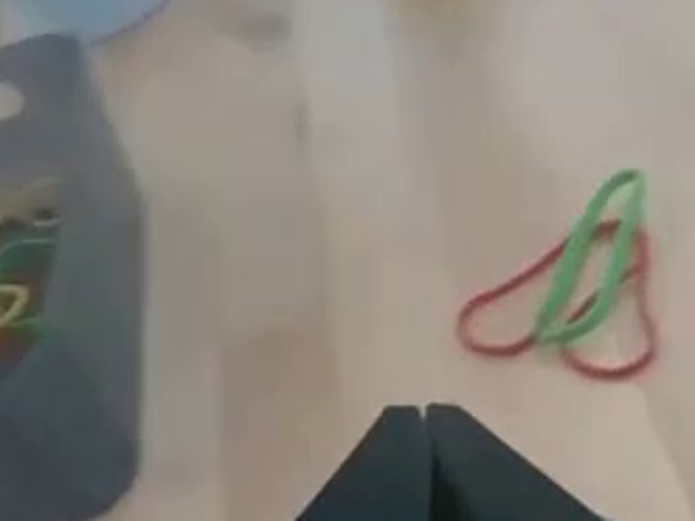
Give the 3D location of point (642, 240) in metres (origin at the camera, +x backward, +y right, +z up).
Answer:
(-0.334, 0.107, 0.007)

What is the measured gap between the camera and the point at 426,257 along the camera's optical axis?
355 mm

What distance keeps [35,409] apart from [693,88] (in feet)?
0.945

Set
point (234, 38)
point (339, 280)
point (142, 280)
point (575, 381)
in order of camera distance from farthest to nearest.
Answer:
point (234, 38) → point (142, 280) → point (339, 280) → point (575, 381)

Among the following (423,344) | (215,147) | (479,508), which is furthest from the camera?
(215,147)

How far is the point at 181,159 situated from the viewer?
441mm

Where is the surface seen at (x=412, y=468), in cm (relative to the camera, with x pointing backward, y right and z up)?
(-8.7, 0.6, -2.0)

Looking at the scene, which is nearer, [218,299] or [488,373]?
[488,373]

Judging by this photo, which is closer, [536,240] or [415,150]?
[536,240]

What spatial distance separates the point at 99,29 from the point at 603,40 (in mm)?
285

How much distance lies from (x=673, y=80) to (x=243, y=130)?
0.196m

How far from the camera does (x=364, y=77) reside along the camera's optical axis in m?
0.450

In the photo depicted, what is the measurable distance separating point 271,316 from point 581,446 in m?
0.130

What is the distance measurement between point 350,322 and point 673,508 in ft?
0.434

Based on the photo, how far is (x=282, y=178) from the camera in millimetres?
411

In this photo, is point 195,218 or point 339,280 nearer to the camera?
point 339,280

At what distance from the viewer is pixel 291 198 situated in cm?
40.0

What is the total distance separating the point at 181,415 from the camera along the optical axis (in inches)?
13.00

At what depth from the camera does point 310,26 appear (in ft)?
1.622

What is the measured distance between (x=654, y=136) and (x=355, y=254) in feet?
0.422

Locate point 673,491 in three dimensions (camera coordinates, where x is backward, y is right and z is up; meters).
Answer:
(-0.264, 0.095, -0.067)

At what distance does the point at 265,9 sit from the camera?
518mm

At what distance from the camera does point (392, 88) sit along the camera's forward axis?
1.437 ft
